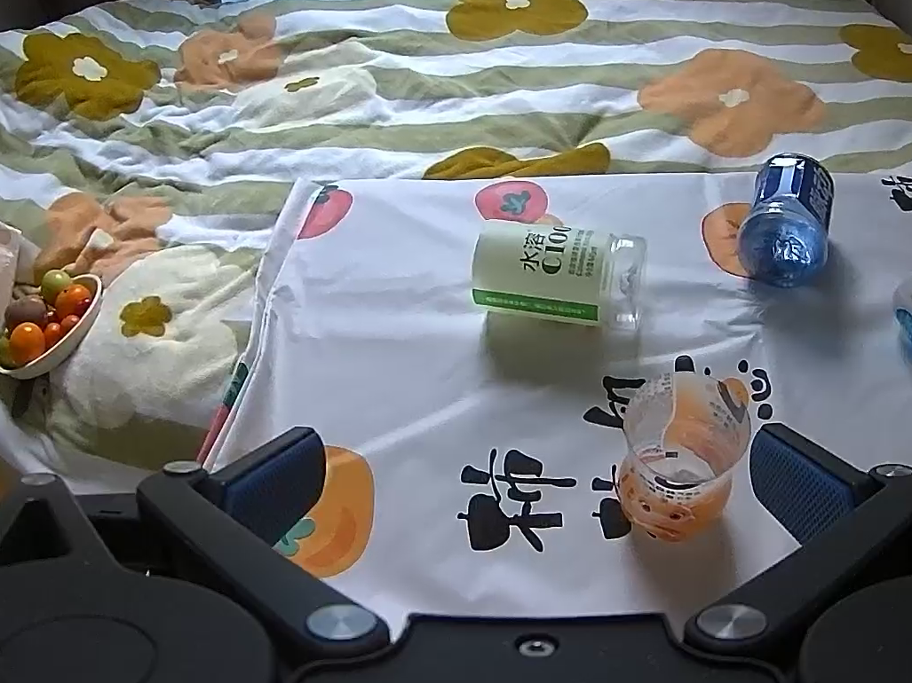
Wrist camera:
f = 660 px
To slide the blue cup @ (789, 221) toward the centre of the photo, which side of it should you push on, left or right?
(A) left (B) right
B
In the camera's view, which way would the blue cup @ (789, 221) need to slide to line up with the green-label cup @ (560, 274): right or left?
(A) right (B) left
B
